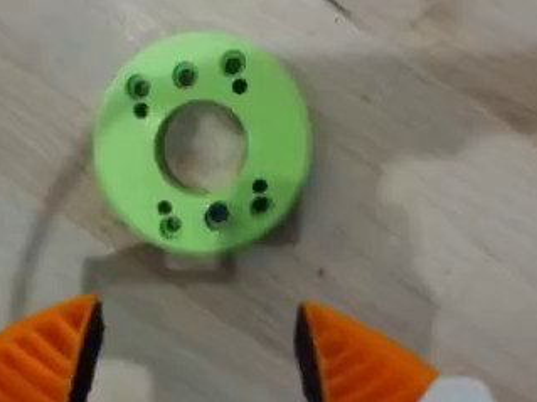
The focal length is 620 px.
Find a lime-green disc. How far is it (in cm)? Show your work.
Location: (211, 68)
Endpoints: (202, 34), (202, 254)
Size in pixels = 254 - 34 = 220 px
Real size ≈ 8.6 cm
Distance from the camera = focal length · real size / size in pixels = 620 · 8.6 / 220 = 24.2 cm
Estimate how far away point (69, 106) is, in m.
0.266
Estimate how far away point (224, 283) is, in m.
0.281
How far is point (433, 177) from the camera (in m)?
0.263
